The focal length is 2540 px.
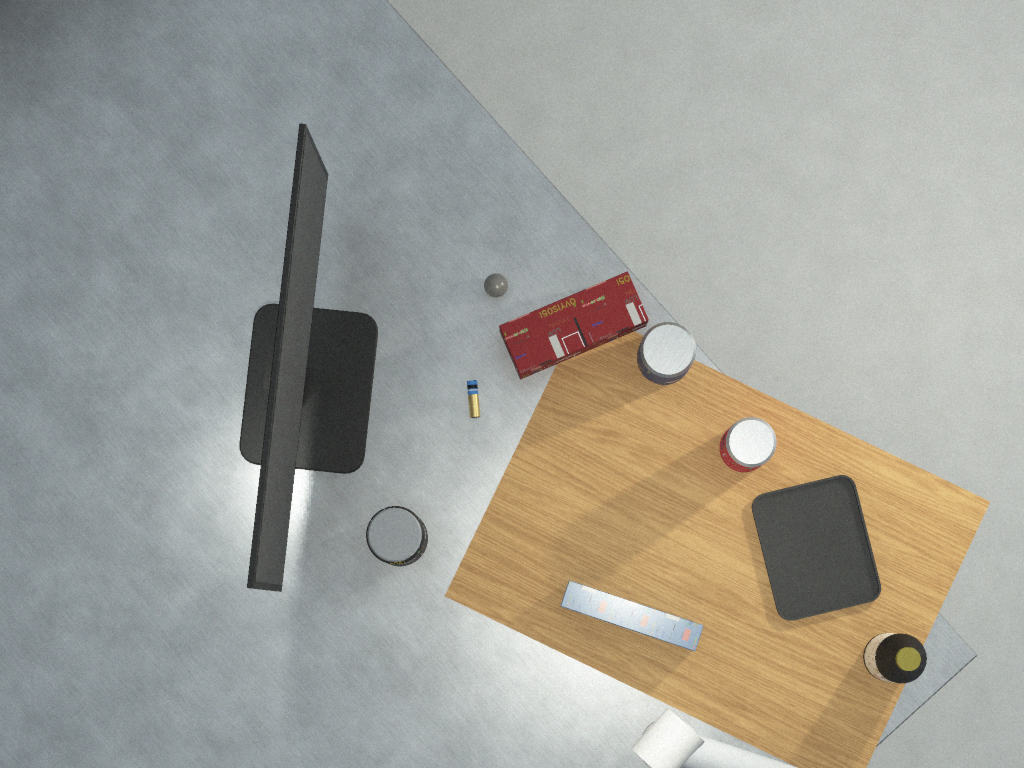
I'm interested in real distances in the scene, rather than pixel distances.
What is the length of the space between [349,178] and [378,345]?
0.233 m

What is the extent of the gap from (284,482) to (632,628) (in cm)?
51.8

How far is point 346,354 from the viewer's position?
11.284ft

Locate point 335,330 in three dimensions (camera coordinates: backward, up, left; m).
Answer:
(-3.443, 0.073, 0.239)

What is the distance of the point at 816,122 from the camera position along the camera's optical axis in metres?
4.230

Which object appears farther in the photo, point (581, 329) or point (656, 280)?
point (656, 280)

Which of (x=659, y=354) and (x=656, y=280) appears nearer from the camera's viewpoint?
(x=659, y=354)

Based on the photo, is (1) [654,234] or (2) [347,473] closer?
(2) [347,473]

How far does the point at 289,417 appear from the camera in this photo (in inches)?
125.05

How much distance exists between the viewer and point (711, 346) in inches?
165.20

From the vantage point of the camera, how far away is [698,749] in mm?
3018

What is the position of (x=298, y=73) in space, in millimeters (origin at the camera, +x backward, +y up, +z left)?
(-3486, 426, 293)

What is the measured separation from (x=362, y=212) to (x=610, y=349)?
1.270ft

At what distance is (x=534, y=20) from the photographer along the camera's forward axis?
4.249m

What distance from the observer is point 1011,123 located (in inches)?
166.45

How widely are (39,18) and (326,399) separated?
662mm

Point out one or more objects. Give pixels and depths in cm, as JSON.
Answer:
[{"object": "jar", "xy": [397, 536], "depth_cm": 327.5}, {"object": "box", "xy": [573, 325], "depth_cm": 337.5}]

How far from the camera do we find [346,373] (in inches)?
135.32
